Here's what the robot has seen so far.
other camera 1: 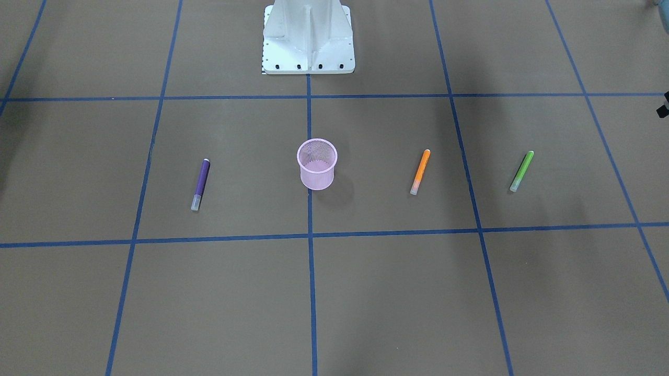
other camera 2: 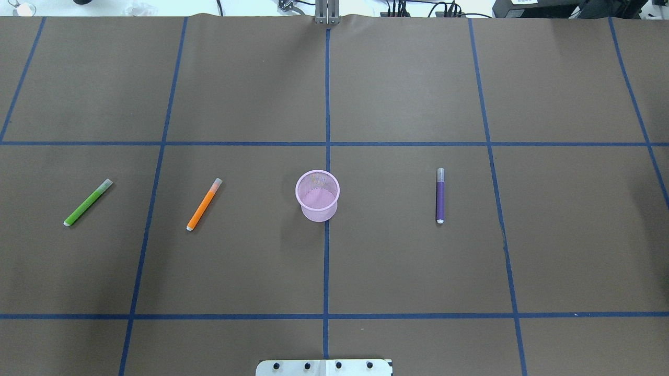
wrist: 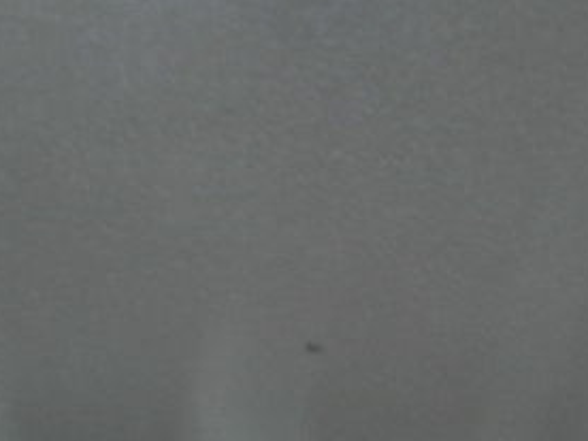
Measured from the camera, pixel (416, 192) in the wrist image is 0.130 m away.
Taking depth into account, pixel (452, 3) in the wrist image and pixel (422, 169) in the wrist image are 0.021 m apart.
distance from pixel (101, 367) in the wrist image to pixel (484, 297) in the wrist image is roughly 0.053 m
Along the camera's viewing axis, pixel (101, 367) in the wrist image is 0.133 m out.
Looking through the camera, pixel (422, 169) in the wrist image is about 0.130 m away.
